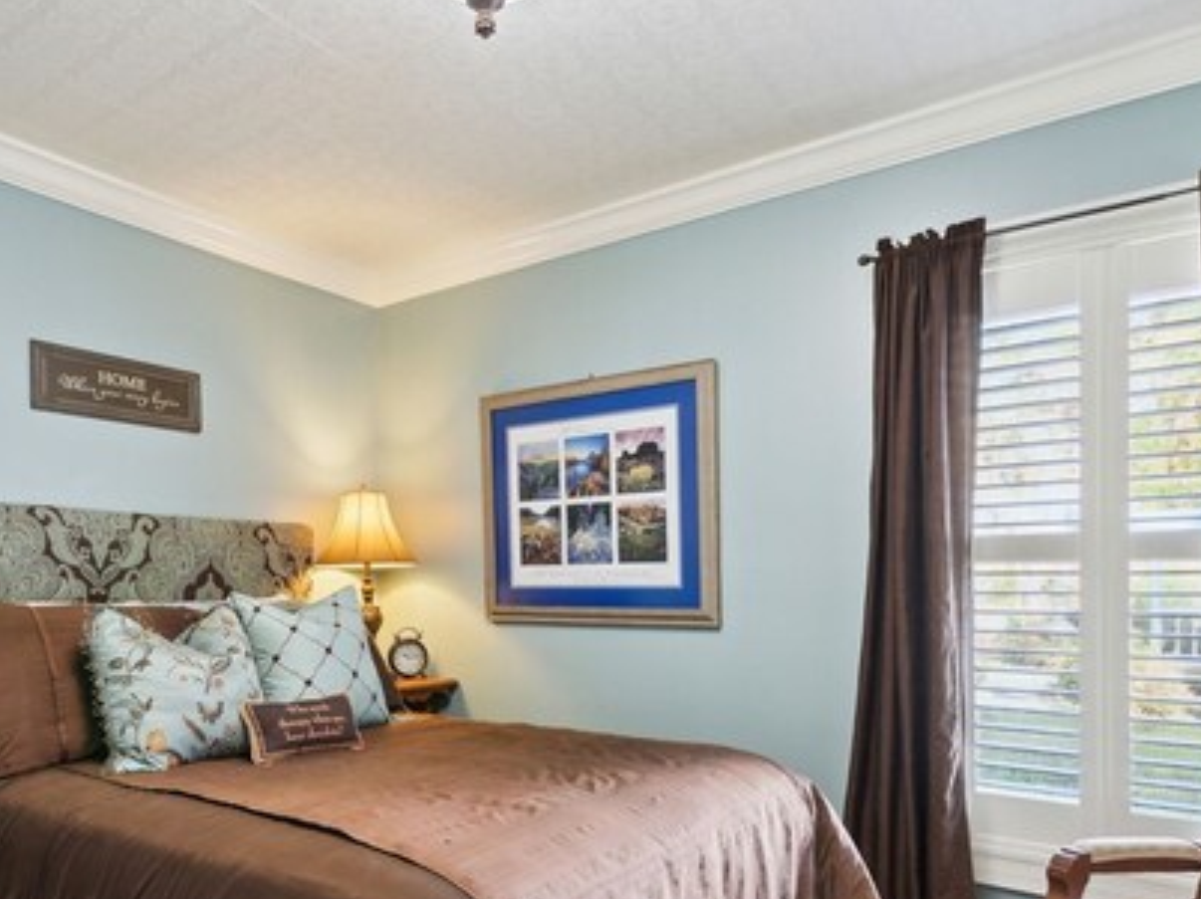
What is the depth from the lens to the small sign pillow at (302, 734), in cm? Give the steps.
Edges: (247, 735), (355, 717)
True size parallel to the image plane ≈ 28.8 cm
Size in the image = sqrt((355 - 247)^2 + (735 - 717)^2) = 109 px
Focal length ≈ 900 px
Distance from the camera = focal length * true size / size in the image = 900 * 28.8 / 109 = 237.8 cm
